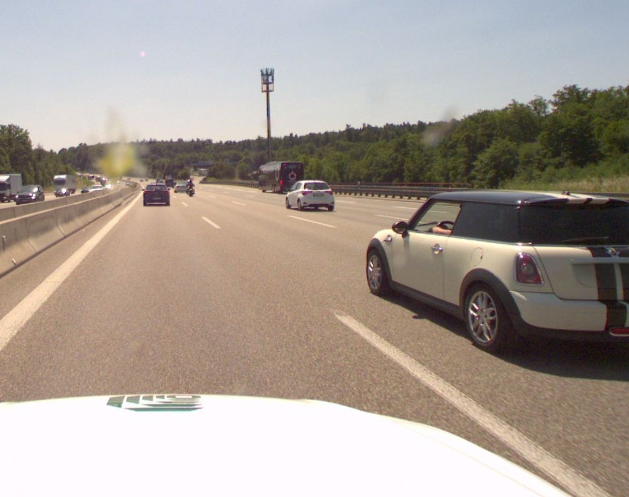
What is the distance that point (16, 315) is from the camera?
599 cm

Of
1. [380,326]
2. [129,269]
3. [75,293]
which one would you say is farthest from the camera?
[129,269]

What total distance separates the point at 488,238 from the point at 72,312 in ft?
14.4

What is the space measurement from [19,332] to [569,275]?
475cm

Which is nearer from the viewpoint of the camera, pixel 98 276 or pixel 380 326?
pixel 380 326

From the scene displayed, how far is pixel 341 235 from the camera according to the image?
16439mm

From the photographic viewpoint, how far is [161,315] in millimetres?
6427

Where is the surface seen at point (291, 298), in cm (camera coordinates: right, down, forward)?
(-36, 62, 764)

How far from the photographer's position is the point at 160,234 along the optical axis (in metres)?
15.7

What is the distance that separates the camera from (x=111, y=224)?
1942cm

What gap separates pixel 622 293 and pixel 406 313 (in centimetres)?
285

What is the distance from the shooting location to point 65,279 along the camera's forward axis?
8284 mm

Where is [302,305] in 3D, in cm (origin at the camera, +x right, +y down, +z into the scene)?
(-22, 67, 730)

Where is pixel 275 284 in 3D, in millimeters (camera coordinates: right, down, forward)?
(-619, 514, 8567)

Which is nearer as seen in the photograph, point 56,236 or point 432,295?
point 432,295

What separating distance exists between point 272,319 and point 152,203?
29.4 m

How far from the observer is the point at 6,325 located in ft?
18.3

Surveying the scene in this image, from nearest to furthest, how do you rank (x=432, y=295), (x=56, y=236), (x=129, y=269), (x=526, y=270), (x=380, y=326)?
(x=526, y=270) → (x=380, y=326) → (x=432, y=295) → (x=129, y=269) → (x=56, y=236)

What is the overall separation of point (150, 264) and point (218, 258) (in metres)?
1.58

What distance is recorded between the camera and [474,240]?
20.4 ft

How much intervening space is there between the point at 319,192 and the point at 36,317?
866 inches

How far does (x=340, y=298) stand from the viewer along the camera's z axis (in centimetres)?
776

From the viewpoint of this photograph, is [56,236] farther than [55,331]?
Yes
